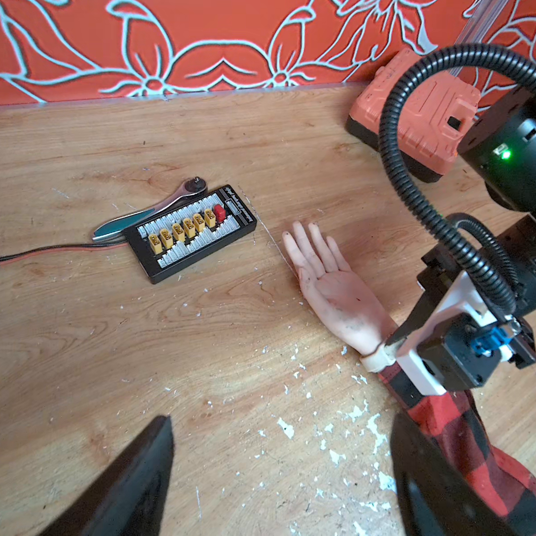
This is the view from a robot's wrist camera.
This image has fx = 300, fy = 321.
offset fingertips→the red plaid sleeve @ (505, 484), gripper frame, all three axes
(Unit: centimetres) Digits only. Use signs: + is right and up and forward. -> (20.1, -20.2, 9.1)
